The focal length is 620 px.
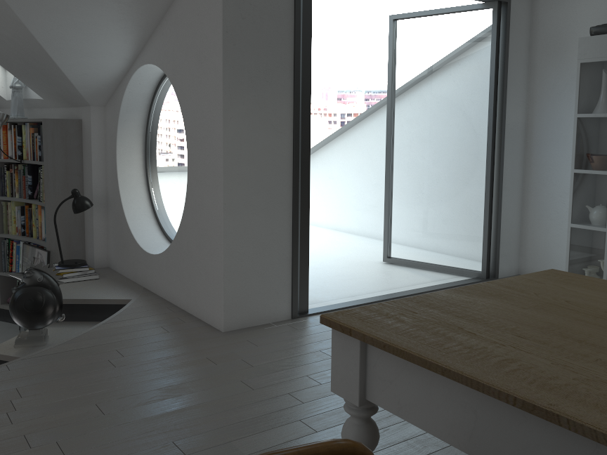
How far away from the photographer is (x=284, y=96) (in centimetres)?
400

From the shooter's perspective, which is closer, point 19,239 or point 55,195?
point 55,195

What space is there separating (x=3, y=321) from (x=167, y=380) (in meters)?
3.96

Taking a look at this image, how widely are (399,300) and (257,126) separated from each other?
94.0 inches

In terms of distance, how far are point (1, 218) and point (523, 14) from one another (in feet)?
17.5

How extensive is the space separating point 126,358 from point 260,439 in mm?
1211

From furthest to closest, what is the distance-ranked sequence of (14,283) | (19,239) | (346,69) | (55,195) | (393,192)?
(393,192) > (346,69) > (14,283) > (19,239) > (55,195)

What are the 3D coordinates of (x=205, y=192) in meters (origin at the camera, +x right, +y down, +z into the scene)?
(-0.64, -0.23, 4.03)

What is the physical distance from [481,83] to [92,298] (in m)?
23.5

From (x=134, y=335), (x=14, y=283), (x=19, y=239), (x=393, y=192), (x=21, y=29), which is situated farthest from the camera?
(x=393, y=192)

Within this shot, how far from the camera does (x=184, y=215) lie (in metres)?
4.32

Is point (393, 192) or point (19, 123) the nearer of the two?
point (19, 123)

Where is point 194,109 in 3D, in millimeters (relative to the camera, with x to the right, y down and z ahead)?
(-715, -780, 4064)

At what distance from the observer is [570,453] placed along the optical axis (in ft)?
3.64

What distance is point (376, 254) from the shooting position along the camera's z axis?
6527mm

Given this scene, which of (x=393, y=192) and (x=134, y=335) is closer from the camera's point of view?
(x=134, y=335)

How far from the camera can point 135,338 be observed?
384 cm

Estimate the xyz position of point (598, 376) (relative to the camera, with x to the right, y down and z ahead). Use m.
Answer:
(0.57, 0.29, 1.23)

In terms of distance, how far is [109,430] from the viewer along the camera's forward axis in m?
2.67

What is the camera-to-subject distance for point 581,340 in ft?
4.71

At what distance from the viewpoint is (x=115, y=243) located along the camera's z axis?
5574mm

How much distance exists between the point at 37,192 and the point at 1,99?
1165 millimetres

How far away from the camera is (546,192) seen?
17.7 ft
